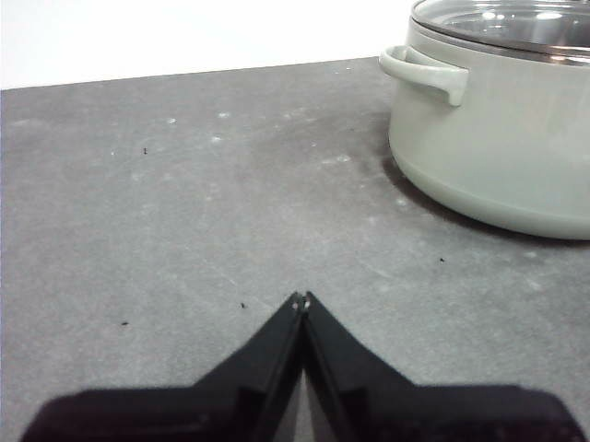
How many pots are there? There is one pot in view.
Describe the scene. A pale green pot with a clear lid sits on a grey, speckled surface, partly cut off by the right edge of the photo. The dark jaws of a gripper are at the bottom, and the rest of the surface is mostly bare. The background behind it is plain white.
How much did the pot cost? I can't tell the pot's price from the photo.
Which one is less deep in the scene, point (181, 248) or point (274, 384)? Point (274, 384).
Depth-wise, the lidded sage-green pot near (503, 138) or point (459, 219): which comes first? The lidded sage-green pot near (503, 138).
